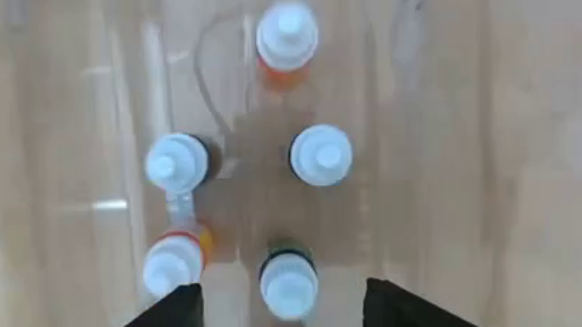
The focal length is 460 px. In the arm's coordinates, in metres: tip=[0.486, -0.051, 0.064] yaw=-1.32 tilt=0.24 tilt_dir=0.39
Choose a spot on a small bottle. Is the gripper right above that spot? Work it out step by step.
Small bottle: pixel (320, 146)
Spot straight below the gripper: (275, 269)
Gap right in the picture ~ 0.010 m
Gap up in the picture ~ 0.035 m
Picture right, in the arm's axes = (cos(yaw), sin(yaw)) = (cos(-1.32), sin(-1.32)) = (0.248, -0.969)
Picture up, in the arm's axes = (-sin(yaw), cos(yaw)) = (0.969, 0.248)
Move = gap right * picture right + gap up * picture up = 0.010 * (0.248, -0.969) + 0.035 * (0.969, 0.248) = (0.036, -0.001) m
Target = tip + move = (0.486, -0.051) + (0.036, -0.001) = (0.522, -0.052) m
Distance to move = sqrt(0.036**2 + (-0.001)**2) = 0.036 m
Lined up (within 0.02 m)? 0.036 >= 0.02, so no
